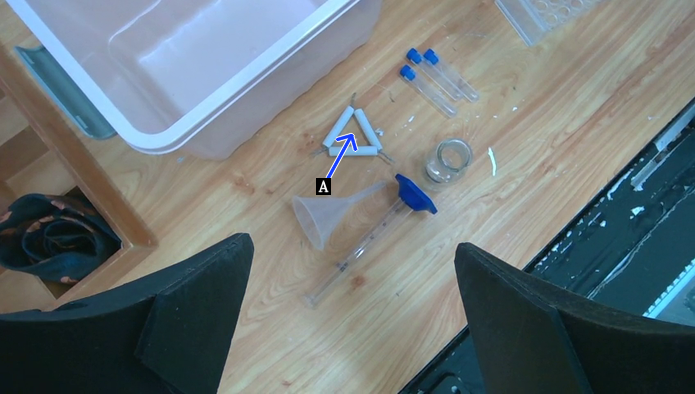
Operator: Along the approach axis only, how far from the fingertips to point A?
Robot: Approx. 24.1 centimeters.
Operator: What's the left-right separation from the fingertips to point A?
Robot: Left: 0.7 centimeters.
